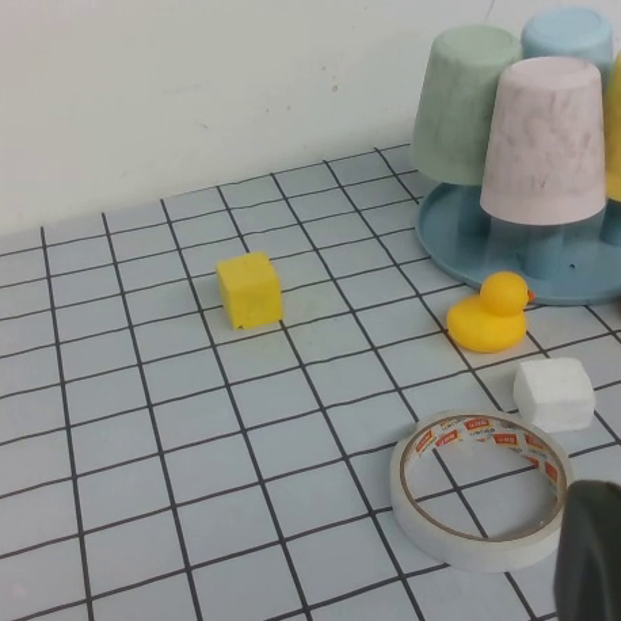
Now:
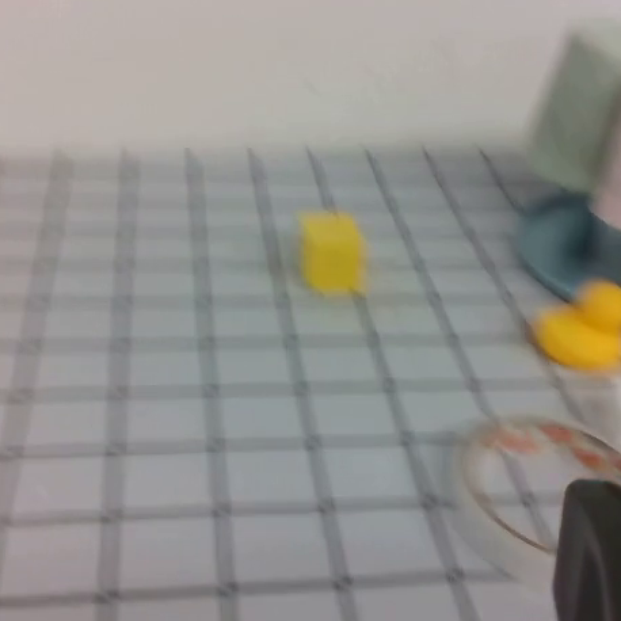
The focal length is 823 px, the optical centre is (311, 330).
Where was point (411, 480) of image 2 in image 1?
[356, 496]
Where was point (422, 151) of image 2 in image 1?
[318, 156]
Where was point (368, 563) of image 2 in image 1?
[329, 584]
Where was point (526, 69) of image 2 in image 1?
[400, 63]
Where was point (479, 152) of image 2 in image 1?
[372, 147]
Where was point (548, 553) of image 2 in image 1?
[482, 544]
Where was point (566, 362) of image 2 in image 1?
[476, 350]
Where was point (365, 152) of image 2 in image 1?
[265, 168]
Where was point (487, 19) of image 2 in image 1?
[354, 25]
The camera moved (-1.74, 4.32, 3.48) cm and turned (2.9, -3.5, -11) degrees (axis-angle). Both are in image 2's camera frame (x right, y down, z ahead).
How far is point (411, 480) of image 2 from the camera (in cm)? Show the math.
Same point in image 1: (356, 496)
Lens distortion: small
Corrected for the turn = (356, 496) rotated by (-2.9, 3.5, 11) degrees = (370, 551)
Shift in y = 551 − 480 = 71 px
Pixels from centre = 551 − 330 = 221 px
Depth = (focal length × move down − pixels from centre × move ahead) ÷ shift = (823 × 4.32 − 221 × 3.48) ÷ 71 = (3555.36 − 769.08) ÷ 71 = 2786.28 ÷ 71 = 39.2 cm
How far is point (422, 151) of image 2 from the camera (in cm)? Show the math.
Same point in image 1: (318, 156)
Lens distortion: small
Corrected for the turn = (318, 156) rotated by (-2.9, 3.5, 11) degrees = (397, 208)
Shift in y = 208 − 151 = 57 px
Pixels from centre = 208 − 330 = -122 px
Depth = (focal length × move down − pixels from centre × move ahead) ÷ shift = (823 × 4.32 − (-122) × 3.48) ÷ 57 = (3555.36 − (-424.56)) ÷ 57 = 3979.92 ÷ 57 = 69.8 cm
